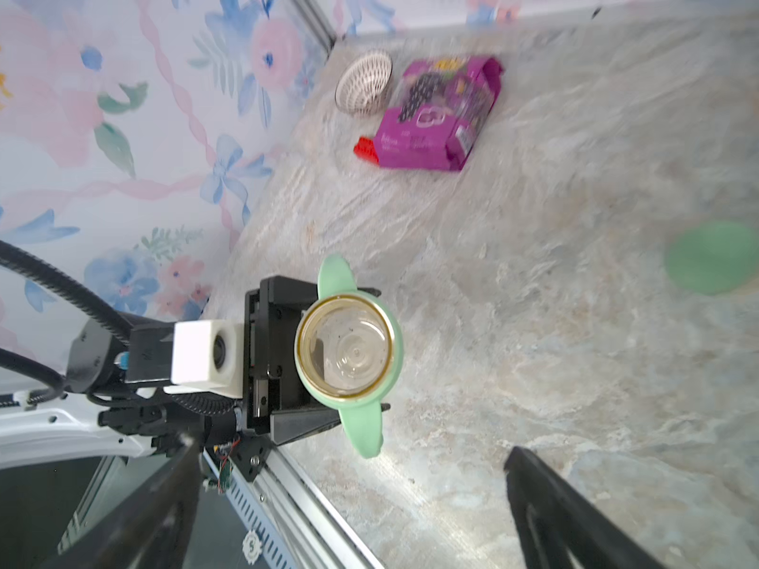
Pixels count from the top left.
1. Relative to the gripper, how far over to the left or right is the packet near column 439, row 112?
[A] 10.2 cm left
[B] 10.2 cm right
B
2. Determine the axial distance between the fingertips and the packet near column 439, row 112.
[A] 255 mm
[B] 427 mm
B
